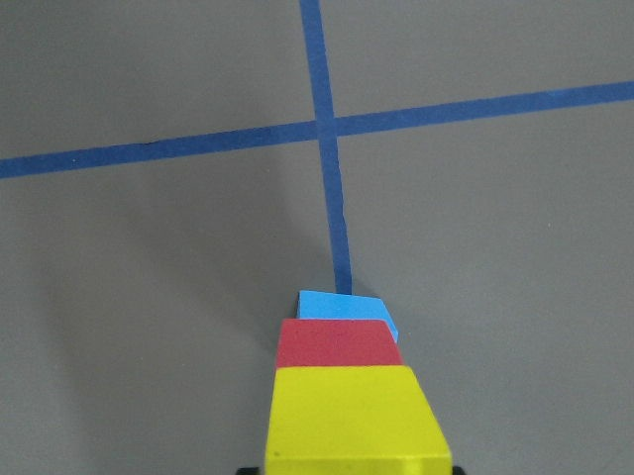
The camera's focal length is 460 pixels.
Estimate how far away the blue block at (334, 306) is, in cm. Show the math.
Actual size ≈ 5.2 cm
Endpoints: (299, 298), (392, 321)
Apparent size = sqrt((392 - 299)^2 + (321 - 298)^2) = 96 px
Depth = focal length * actual size / apparent size = 460 * 5.2 / 96 = 24.9 cm
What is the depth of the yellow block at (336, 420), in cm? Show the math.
Actual size ≈ 4.9 cm
Endpoints: (270, 420), (435, 420)
Apparent size = 435 - 270 = 165 px
Depth = focal length * actual size / apparent size = 460 * 4.9 / 165 = 13.7 cm
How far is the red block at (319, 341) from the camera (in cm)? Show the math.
Actual size ≈ 4.9 cm
Endpoints: (279, 343), (394, 340)
Apparent size = sqrt((394 - 279)^2 + (343 - 340)^2) = 115 px
Depth = focal length * actual size / apparent size = 460 * 4.9 / 115 = 19.6 cm
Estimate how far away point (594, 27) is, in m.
0.24
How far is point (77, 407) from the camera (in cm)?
27.6
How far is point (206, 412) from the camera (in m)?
0.28
